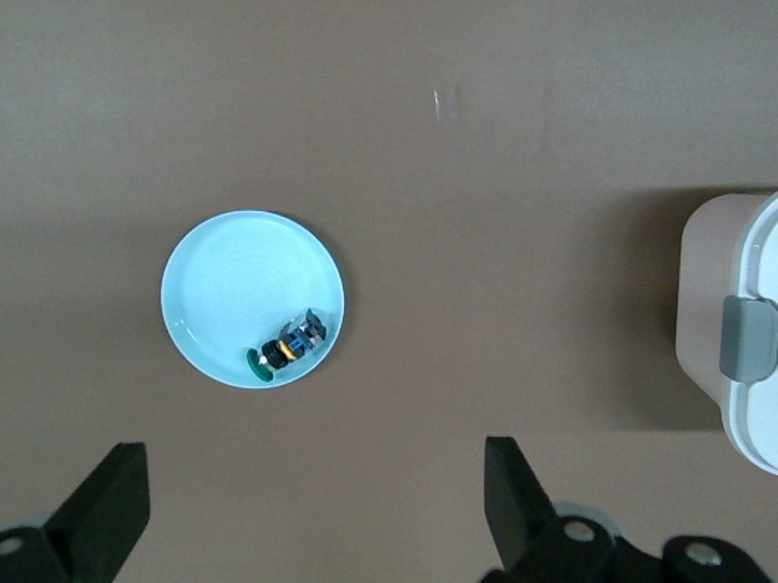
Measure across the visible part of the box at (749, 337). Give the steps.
Real size ≈ 21.0 cm
Edge pixels: (749, 195), (749, 461)
Size in pixels = 461 - 195 = 266 px
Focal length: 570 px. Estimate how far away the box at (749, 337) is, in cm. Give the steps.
Distance from the camera = focal length · real size / size in pixels = 570 · 21.0 / 266 = 45.0 cm
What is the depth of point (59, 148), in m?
0.574
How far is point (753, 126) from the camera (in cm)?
54.6
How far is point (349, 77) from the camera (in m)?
0.553
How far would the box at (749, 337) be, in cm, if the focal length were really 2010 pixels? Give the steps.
Distance from the camera = focal length · real size / size in pixels = 2010 · 21.0 / 266 = 158.7 cm
